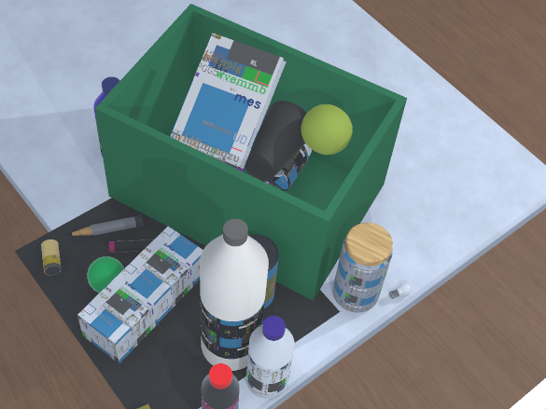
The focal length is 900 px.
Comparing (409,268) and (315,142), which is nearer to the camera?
(315,142)

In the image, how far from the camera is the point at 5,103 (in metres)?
1.574

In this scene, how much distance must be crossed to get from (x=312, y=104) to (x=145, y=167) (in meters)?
0.292

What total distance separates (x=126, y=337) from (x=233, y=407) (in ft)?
0.621

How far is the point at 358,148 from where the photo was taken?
1463 millimetres

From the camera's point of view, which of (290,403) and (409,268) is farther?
(290,403)

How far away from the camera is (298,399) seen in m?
2.029

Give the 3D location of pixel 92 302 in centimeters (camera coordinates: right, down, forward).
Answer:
(-25.8, 14.0, 128.4)

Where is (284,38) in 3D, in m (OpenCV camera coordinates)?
(0.021, -0.316, 1.705)

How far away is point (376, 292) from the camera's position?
1.333 meters

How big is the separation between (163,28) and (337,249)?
604 mm

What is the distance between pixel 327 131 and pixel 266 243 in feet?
0.618

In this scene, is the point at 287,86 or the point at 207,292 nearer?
the point at 207,292

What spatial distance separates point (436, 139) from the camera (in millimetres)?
1584

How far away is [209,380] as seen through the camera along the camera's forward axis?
1.160 m

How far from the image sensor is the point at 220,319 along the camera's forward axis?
46.52 inches

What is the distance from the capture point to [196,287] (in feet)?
4.544
